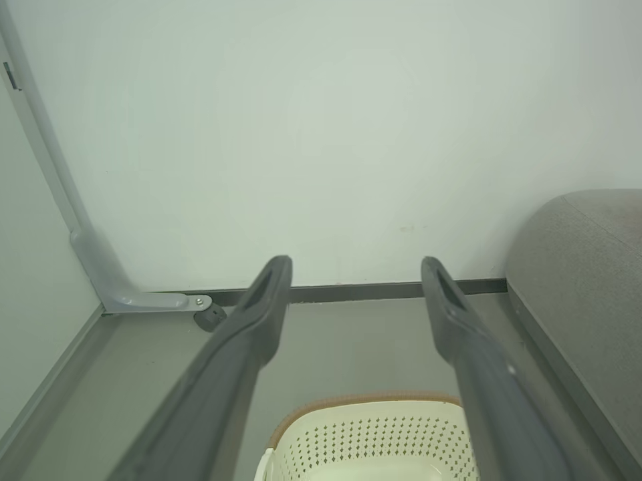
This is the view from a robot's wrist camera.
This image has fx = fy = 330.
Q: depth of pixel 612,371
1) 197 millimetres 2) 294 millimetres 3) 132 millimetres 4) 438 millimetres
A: 4
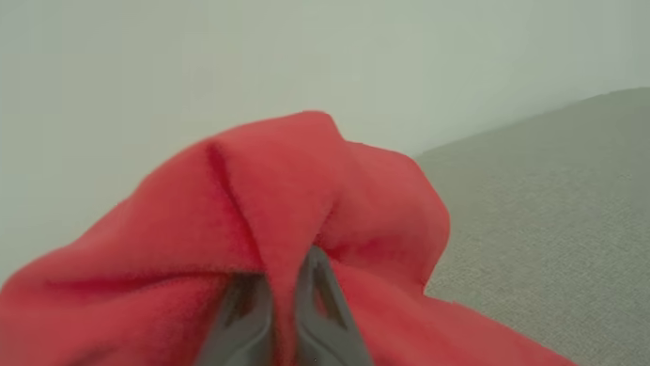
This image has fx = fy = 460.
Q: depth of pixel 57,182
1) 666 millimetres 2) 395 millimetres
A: 2
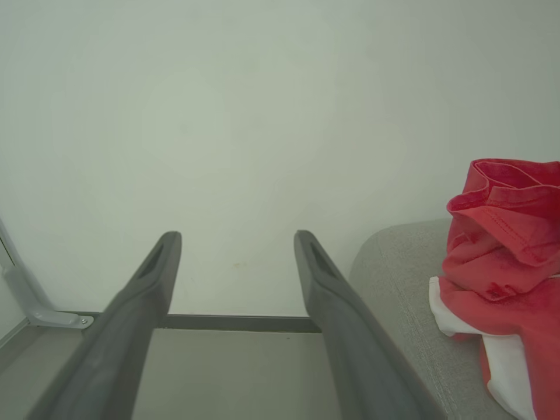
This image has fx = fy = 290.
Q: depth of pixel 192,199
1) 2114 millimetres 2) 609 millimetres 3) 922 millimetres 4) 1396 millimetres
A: 2
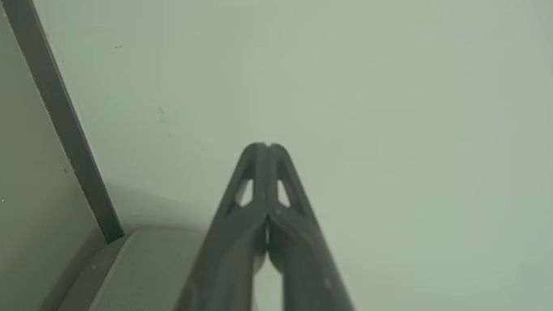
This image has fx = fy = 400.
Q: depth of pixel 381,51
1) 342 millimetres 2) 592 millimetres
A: 2
